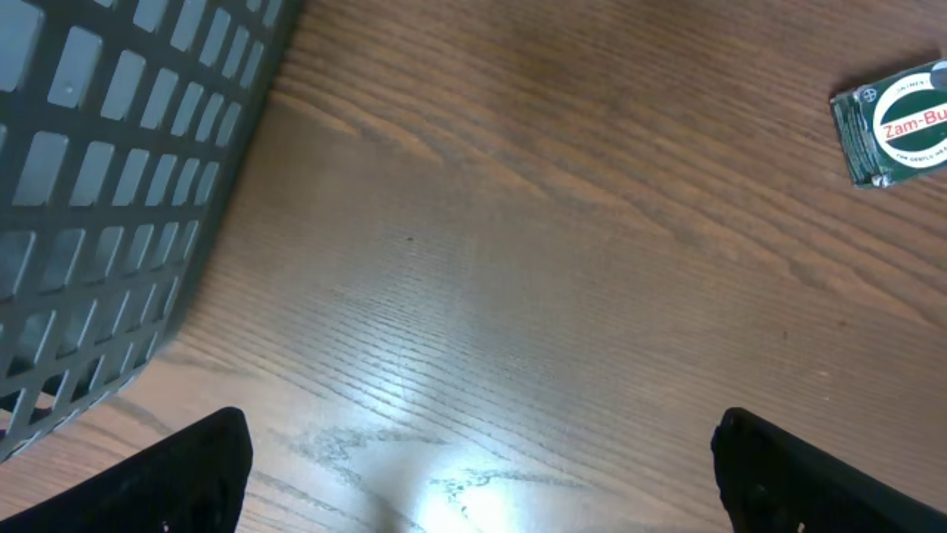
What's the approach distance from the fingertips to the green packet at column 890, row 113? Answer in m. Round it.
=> 0.23 metres or so.
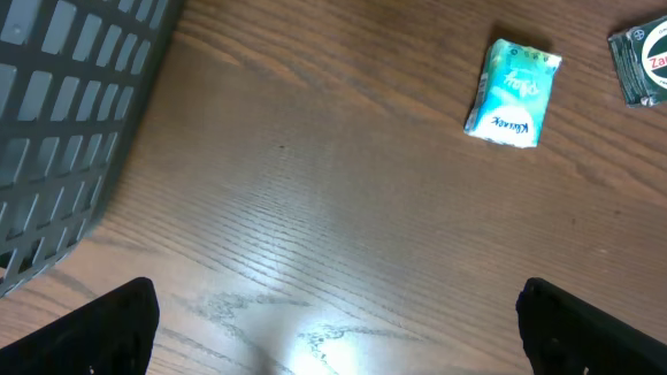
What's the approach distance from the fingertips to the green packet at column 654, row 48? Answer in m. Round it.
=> 0.23 metres or so.
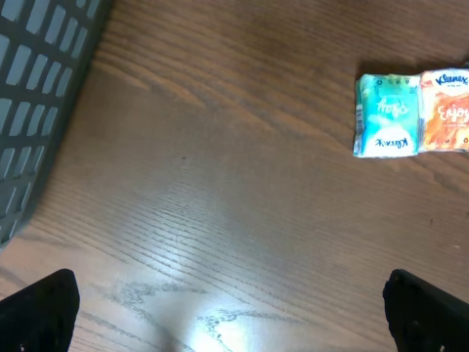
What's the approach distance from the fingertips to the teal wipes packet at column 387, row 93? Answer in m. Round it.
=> 0.22 metres or so.
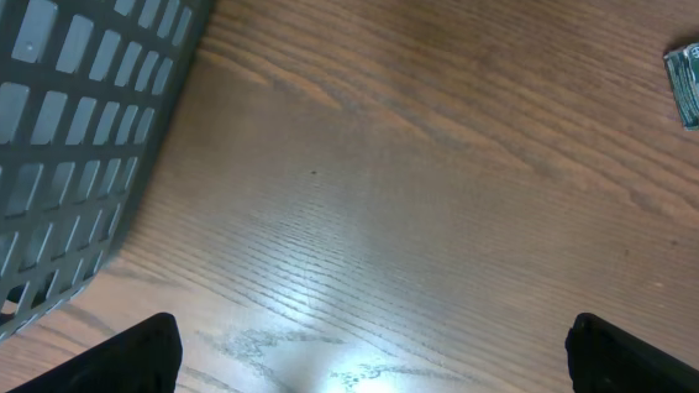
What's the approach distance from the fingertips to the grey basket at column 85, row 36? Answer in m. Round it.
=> 0.12 metres or so.
